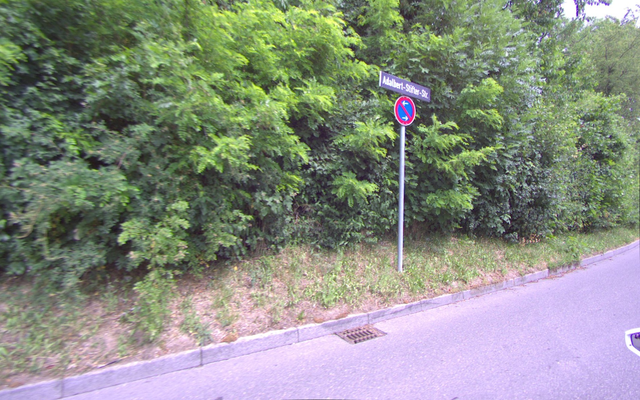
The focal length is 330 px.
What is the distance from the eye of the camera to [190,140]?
3404 mm

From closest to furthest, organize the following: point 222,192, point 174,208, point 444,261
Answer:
point 174,208 < point 222,192 < point 444,261

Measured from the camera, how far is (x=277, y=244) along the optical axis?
4555 mm

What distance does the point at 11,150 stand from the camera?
9.25 feet

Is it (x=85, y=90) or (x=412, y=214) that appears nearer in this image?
(x=85, y=90)

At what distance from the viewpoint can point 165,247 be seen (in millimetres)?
3336

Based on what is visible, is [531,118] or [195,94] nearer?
[195,94]

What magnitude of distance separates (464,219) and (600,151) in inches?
271

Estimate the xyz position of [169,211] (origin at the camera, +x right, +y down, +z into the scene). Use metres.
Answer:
(-1.57, 0.09, 3.36)

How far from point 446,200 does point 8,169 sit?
221 inches

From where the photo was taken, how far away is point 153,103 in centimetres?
331

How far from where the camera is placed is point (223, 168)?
3.37 m

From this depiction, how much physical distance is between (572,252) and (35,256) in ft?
33.6

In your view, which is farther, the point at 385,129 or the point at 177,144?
the point at 385,129

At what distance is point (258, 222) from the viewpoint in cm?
470

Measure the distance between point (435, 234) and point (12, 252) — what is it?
6.22 m

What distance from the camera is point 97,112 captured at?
10.5ft

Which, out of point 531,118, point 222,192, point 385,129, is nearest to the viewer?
point 222,192

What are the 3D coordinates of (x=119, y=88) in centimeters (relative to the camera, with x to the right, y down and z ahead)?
(-180, -97, 291)

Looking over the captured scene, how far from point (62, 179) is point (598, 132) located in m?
14.0

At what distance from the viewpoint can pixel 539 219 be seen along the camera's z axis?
804 cm

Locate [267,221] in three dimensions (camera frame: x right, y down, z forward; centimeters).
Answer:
(-77, 26, 463)

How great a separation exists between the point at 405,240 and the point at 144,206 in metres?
4.30
